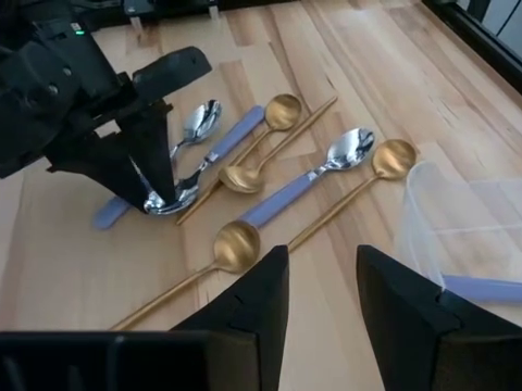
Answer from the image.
Input: lateral offset of the gold spoon at (239, 178) from the gripper fingers (centimeters)?
Output: Left by 5.9 cm.
Input: how far to the silver spoon at (348, 151) from the fingertips
I need it in centimeters.
Output: 22.6 cm.
Input: If the hand keeps moving straight where it points, how far until the fingertips are level with the gold spoon at (239, 178) (centimeters)?
Output: 19.5 cm.
